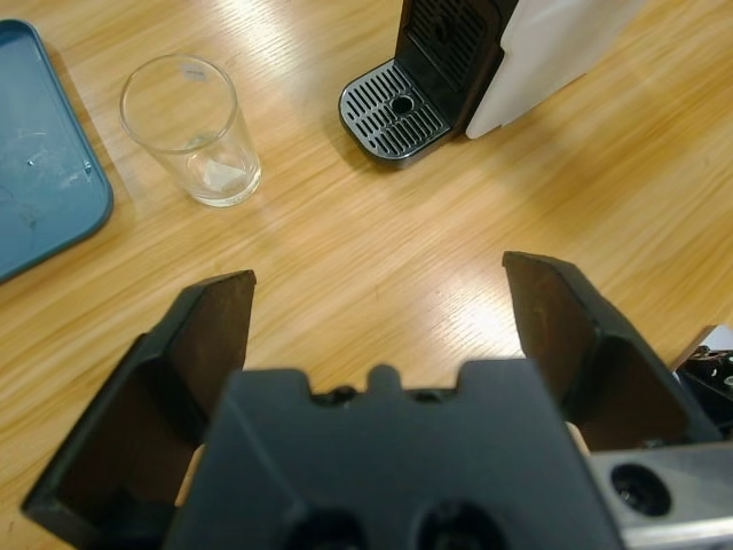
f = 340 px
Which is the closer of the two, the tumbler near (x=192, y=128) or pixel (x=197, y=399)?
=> Should be pixel (x=197, y=399).
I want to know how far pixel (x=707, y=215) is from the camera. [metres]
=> That's 0.337 m.
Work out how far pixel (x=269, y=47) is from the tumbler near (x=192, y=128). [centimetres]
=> Just about 10.9 cm.
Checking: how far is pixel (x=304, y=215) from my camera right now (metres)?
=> Maybe 0.293 m.
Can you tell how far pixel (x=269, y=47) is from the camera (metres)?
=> About 0.319 m from the camera.
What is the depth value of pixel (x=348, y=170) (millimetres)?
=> Looks like 305 mm.
